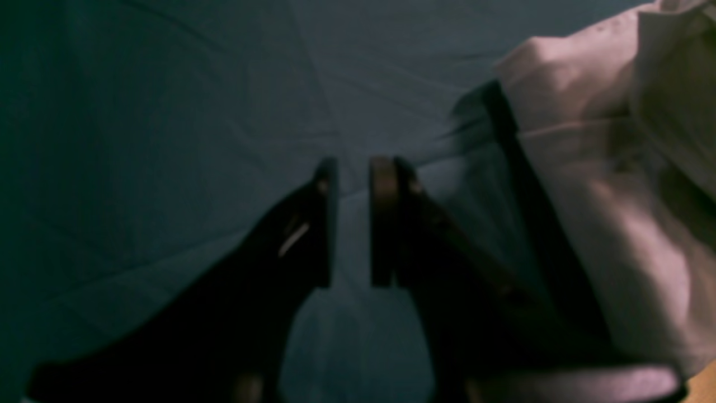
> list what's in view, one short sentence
A dark gripper, a pale pinkish cloth with a dark strip along its edge, and a creased dark blue-green surface.
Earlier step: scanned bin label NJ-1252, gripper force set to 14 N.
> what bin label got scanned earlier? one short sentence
The scanned bin label was NJ-1252.
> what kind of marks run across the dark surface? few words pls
straight fold creases
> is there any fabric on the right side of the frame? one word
Yes
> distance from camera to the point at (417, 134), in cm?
19.3 centimeters.
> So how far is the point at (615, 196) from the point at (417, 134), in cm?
10.9 centimeters.
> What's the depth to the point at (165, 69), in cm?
18.3 centimeters.
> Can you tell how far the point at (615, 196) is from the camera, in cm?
14.9 centimeters.
